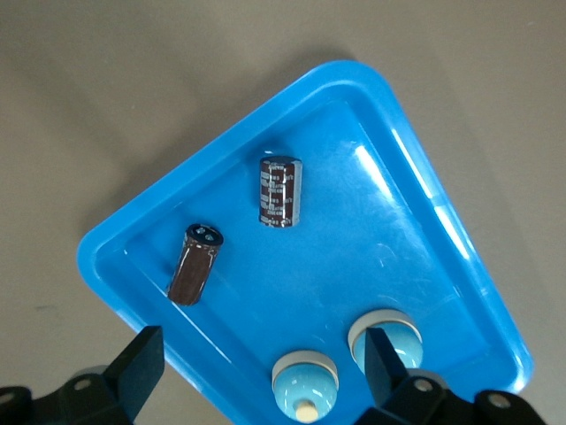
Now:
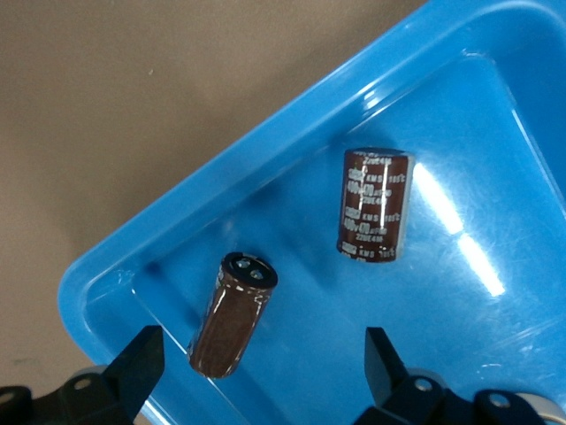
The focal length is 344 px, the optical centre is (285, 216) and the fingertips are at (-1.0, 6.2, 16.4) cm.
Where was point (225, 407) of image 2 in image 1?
[192, 329]
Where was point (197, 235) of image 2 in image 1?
[168, 214]
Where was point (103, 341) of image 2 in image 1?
[109, 286]
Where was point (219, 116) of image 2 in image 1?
[181, 135]
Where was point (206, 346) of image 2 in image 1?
[178, 284]
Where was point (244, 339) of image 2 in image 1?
[203, 280]
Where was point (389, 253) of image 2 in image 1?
[287, 221]
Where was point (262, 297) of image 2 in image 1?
[213, 251]
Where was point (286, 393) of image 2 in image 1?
[235, 317]
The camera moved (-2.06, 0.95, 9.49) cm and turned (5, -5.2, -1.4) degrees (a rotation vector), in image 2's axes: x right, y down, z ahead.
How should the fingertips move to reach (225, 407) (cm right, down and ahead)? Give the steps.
Same point in image 1: (192, 329)
Lens distortion: small
Without the rotation = (192, 329) rotated by (-5, 5.2, 1.4) degrees = (219, 359)
Disparity in y = 359 − 407 = -48 px
Pixels from centre = 359 − 216 = 143 px
Depth = (focal length × move down − pixels from centre × move ahead) ÷ disparity = (344 × 0.95 − 143 × 9.49) ÷ (-48) = (326.8 − 1357.07) ÷ (-48) = -1030.27 ÷ (-48) = 21.5 cm
Right of the camera ≈ -3.8 cm
Down from the camera ≈ 12.1 cm
Offset = (right, down, depth) − fingertips = (-3.8, 12.1, 21.5) − (-1.0, 6.2, 16.4) = (-2.8, 5.9, 5.1) cm
Between the fingers? no
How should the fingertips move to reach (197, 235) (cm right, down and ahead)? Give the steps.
Same point in image 1: (168, 214)
Lens distortion: small
Without the rotation = (168, 214) rotated by (-5, 5.2, 1.4) degrees = (201, 241)
Disparity in y = 241 − 235 = 6 px, too small to triangulate
Depth ≈ 18.0 cm
Right of the camera = (x − centre x) × depth ÷ focal length = (197 − 285) × 18.0 ÷ 344 = -4.6 cm
Down from the camera = (y − centre y) × depth ÷ focal length = (235 − 216) × 18.0 ÷ 344 = 1.0 cm
Offset = (right, down, depth) − fingertips = (-4.6, 1.0, 18.0) − (-1.0, 6.2, 16.4) = (-3.6, -5.2, 1.6) cm
Between the fingers? no
